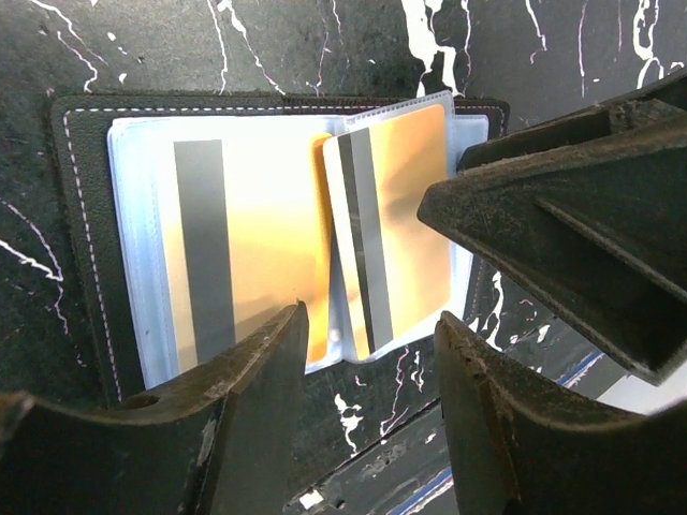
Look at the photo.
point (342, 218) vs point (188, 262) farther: point (342, 218)
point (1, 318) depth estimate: 12.6 cm
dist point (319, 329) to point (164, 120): 8.8 cm
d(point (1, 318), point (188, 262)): 4.8 cm
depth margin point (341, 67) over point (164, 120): 2.6 cm
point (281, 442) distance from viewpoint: 11.1 cm
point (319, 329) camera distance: 17.2 cm
